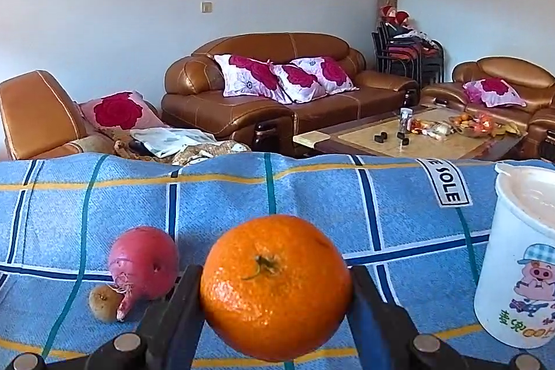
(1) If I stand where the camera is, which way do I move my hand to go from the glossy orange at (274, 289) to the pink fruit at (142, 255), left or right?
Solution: left
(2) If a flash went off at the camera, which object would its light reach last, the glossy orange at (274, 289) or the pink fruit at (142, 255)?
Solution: the pink fruit
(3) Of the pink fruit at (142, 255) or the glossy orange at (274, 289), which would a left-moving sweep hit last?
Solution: the pink fruit
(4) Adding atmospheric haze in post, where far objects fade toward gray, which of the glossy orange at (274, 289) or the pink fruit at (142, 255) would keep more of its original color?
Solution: the glossy orange
